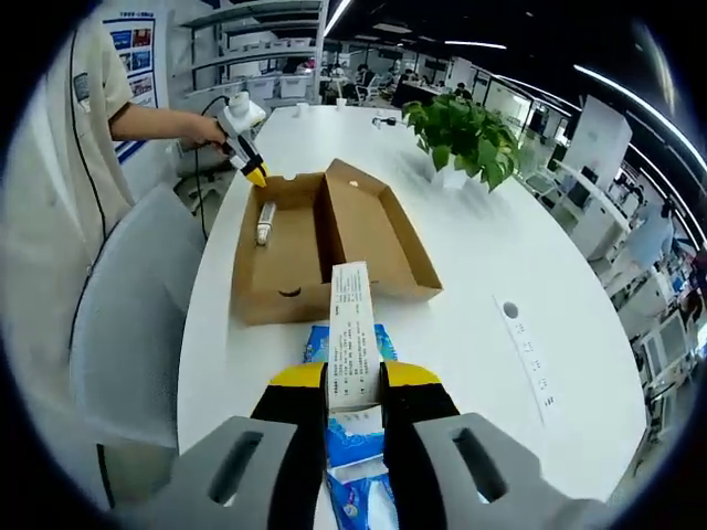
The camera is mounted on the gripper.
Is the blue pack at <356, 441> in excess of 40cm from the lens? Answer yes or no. no
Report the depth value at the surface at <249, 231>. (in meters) 0.379m
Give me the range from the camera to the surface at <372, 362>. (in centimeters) 11.2cm
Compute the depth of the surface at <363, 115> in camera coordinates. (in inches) 48.8in
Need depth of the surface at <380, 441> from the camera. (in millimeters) 198mm
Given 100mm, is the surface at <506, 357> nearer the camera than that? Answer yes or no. no
